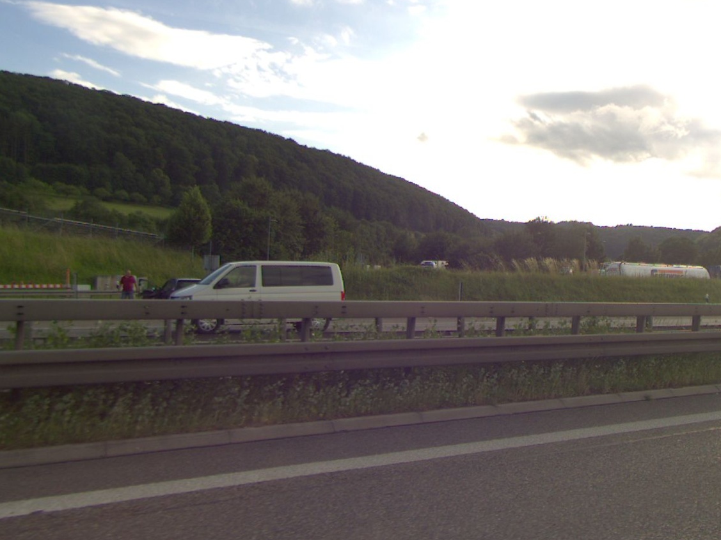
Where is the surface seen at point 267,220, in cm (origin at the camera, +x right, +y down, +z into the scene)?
(-980, -519, 7052)

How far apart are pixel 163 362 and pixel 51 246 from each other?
4827 cm

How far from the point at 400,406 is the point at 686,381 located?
460 centimetres

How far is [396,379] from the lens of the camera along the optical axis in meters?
7.30

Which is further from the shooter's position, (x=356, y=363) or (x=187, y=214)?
(x=187, y=214)

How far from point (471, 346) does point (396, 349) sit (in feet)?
3.27

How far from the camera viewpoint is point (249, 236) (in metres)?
68.9

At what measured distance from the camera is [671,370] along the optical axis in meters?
8.78

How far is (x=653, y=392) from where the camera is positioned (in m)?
8.05

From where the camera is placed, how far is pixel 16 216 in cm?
5382

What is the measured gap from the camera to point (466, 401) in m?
7.11

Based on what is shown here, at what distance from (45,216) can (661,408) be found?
56094mm

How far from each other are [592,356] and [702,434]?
2892mm

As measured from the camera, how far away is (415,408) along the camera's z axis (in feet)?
22.3

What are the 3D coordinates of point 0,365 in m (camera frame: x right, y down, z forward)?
(-3.01, 0.79, 5.86)

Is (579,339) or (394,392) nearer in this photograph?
(394,392)

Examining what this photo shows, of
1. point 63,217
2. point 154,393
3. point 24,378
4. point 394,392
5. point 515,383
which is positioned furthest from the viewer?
point 63,217

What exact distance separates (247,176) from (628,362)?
6681cm

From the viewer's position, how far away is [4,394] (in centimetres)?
638

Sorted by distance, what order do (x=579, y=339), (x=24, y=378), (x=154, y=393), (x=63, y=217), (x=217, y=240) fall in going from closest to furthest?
(x=24, y=378), (x=154, y=393), (x=579, y=339), (x=63, y=217), (x=217, y=240)

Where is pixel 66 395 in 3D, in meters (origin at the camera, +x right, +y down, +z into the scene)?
(-2.64, 1.11, 6.20)

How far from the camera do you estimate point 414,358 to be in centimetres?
726

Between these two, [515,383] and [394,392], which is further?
[515,383]
